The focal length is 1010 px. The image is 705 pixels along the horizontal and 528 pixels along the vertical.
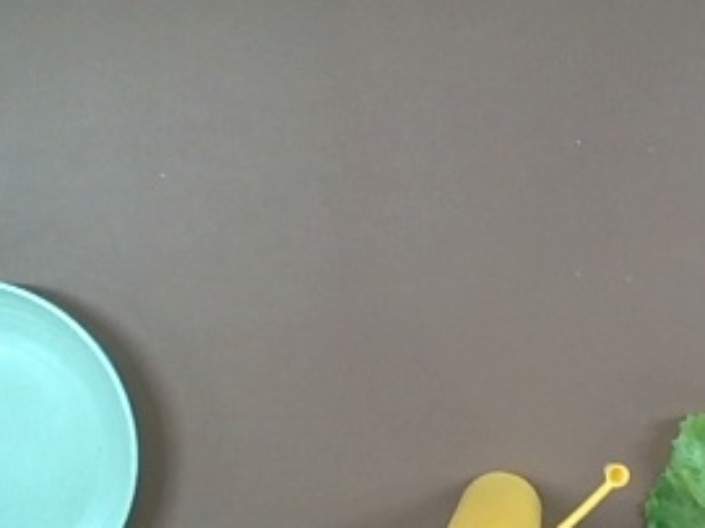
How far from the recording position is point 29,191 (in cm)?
61.9

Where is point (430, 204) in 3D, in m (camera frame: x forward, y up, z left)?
(0.574, 0.034, -0.045)

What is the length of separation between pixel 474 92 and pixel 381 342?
151 millimetres

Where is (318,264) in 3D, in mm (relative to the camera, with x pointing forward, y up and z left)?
(586, 0, 18)

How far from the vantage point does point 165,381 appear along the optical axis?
604mm

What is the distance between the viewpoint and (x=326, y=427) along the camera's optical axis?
58.5 centimetres

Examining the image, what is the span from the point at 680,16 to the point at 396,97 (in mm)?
165

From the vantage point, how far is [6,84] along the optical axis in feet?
2.041

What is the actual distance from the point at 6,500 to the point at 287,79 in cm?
29.4

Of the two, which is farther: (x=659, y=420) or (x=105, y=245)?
(x=105, y=245)

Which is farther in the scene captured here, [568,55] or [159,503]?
[159,503]

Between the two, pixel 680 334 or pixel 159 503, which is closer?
pixel 680 334

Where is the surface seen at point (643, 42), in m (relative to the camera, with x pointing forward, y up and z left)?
(0.551, 0.124, -0.162)

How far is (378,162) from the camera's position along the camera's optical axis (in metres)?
0.579

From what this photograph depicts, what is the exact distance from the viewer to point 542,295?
0.561 meters

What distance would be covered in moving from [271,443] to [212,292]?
0.307 ft

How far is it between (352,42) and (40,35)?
18.1 centimetres

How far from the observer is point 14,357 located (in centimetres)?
61.2

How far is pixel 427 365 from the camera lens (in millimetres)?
574

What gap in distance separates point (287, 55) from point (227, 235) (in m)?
0.107

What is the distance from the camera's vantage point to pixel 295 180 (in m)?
0.589
